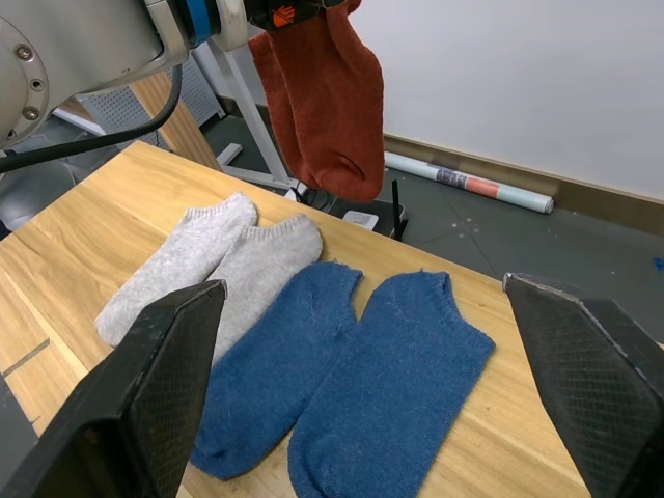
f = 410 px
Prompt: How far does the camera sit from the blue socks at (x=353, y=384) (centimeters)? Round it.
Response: 28 centimeters

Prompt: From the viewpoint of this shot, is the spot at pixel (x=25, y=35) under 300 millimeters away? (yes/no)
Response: yes

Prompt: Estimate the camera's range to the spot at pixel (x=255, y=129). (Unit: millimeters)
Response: 1306 millimeters

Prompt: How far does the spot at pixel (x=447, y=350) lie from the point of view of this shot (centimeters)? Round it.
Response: 28 centimeters

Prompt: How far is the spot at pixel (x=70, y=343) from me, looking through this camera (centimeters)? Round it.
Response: 38 centimeters

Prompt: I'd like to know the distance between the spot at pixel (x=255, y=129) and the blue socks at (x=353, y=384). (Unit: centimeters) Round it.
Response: 116 centimeters

